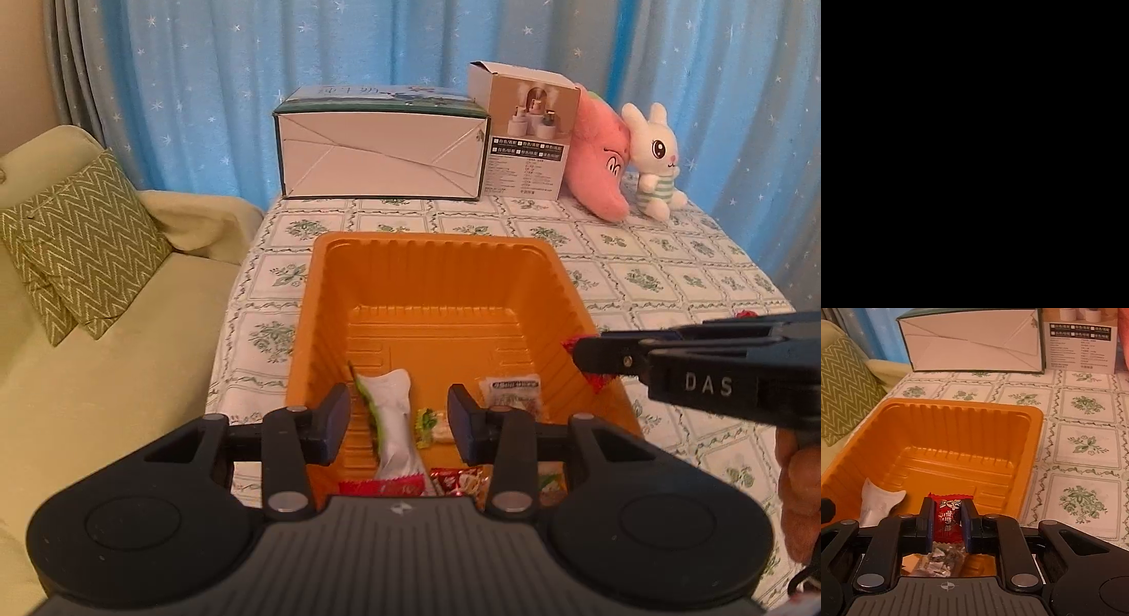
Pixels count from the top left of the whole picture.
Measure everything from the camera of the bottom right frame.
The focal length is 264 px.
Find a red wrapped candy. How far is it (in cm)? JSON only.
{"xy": [948, 520], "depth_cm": 12.2}
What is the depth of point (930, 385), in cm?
49.0
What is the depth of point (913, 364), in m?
0.535
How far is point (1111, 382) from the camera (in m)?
0.380
